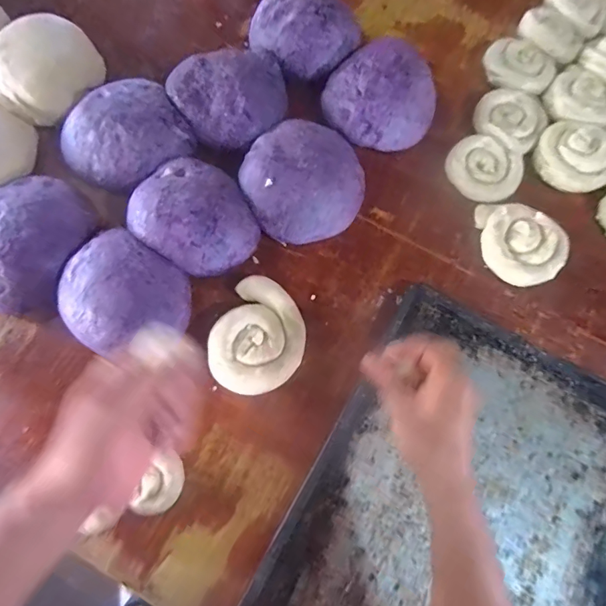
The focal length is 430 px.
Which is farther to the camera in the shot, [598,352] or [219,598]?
[598,352]

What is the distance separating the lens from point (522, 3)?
0.715m

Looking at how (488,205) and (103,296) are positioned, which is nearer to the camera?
(103,296)

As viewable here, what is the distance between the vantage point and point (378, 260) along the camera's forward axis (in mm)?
563

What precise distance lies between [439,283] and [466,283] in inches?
1.40

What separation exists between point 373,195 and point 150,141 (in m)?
0.301

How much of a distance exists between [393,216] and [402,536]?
15.25 inches

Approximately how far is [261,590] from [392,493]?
16.5cm

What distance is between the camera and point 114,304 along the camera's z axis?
0.478m

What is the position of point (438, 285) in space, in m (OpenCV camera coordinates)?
(0.172, -0.022, 0.549)

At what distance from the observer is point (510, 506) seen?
0.469 m

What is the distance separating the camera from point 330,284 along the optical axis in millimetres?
553

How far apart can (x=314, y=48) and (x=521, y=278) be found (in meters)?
0.423

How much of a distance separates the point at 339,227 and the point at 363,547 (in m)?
0.370

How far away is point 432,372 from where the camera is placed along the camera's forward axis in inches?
14.32

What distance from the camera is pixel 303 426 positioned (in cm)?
49.2

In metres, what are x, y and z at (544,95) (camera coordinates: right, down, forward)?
(0.351, -0.302, 0.631)

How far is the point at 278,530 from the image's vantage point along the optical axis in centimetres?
45.3

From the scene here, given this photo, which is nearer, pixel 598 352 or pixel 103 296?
pixel 103 296

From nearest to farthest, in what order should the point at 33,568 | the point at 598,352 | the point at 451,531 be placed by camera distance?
the point at 33,568 < the point at 451,531 < the point at 598,352

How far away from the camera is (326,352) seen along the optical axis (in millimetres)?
525

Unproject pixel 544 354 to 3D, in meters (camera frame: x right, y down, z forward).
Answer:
(0.290, 0.062, 0.518)

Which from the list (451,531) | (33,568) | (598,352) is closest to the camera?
(33,568)
